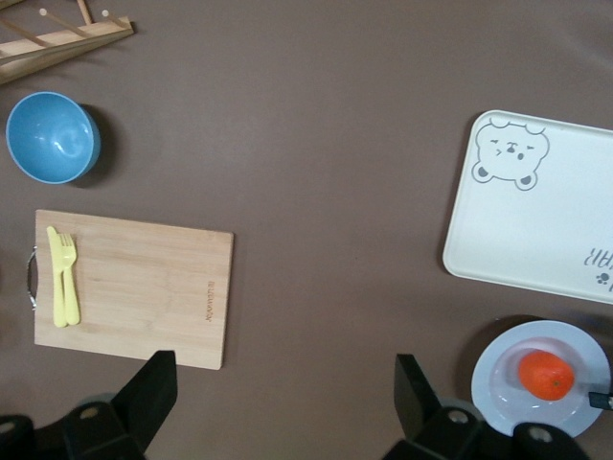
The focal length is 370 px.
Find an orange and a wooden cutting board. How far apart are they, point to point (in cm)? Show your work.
Orange: at (546, 374), depth ~ 56.7 cm
Wooden cutting board: at (151, 282), depth ~ 61.7 cm
Difference across the image ~ 64.3 cm
Depth difference = 61.7 - 56.7 = 5.0 cm
Total distance = sqrt(difference across the image**2 + depth difference**2) = sqrt(64.3**2 + 5.0**2) = 64.5 cm
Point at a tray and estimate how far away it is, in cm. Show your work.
Pixel: (531, 227)
Edge pixels: (526, 287), (556, 120)
Apparent size = sqrt((556 - 526)**2 + (287 - 120)**2) = 170 px
Real size ~ 26.8 cm
Distance from the camera = focal length * real size / apparent size = 370 * 26.8 / 170 = 58.3 cm
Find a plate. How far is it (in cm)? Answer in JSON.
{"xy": [505, 402], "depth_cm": 62.6}
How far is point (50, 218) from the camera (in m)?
0.611
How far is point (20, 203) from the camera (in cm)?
62.1
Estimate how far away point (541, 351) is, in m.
0.602
